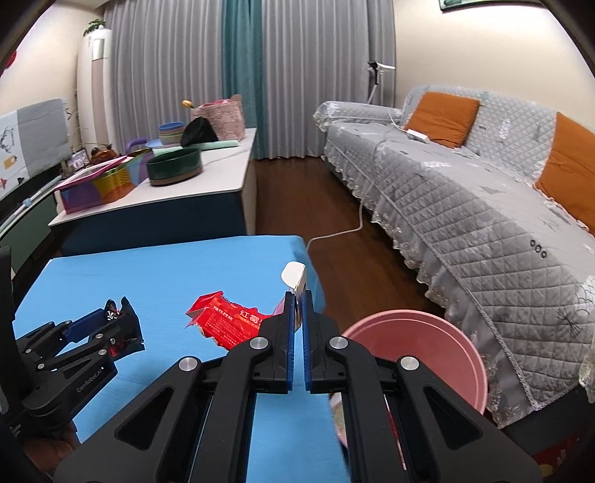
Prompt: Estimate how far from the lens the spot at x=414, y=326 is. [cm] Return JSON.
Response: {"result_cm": 32.4}

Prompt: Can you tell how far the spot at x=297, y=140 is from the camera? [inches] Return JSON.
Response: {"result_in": 81.9}

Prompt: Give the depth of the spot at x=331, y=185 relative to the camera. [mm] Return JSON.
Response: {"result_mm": 1563}

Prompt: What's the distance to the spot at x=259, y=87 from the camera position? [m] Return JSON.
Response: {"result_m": 1.717}

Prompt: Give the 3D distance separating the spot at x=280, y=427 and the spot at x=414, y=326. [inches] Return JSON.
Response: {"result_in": 10.4}

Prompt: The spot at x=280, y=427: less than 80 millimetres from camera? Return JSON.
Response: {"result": false}

